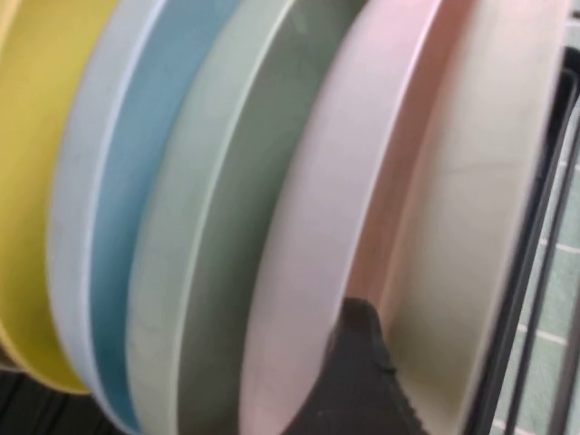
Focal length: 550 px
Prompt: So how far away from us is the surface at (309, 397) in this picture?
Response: ~8 cm

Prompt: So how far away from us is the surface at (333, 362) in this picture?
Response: ~9 cm

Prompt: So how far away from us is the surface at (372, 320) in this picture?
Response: ~10 cm

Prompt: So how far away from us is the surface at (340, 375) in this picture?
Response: ~8 cm

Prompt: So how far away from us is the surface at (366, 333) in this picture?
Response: ~10 cm

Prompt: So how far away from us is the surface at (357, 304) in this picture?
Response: ~11 cm

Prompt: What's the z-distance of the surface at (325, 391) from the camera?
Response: ~8 cm

